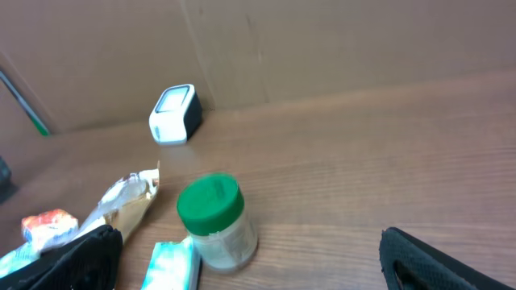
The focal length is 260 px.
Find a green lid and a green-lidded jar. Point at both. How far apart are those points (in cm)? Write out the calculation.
Green lid: at (210, 200), depth ≈ 25.3 cm
Green-lidded jar: at (214, 217), depth ≈ 23.8 cm
Difference in the image plane ≈ 1.3 cm
Depth difference = 25.3 − 23.8 = 1.5 cm
Total distance = √(difference in the image plane² + depth difference²) = √(1.3² + 1.5²) = 2.0 cm
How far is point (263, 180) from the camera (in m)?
0.392
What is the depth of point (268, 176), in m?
0.397
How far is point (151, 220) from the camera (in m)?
0.380
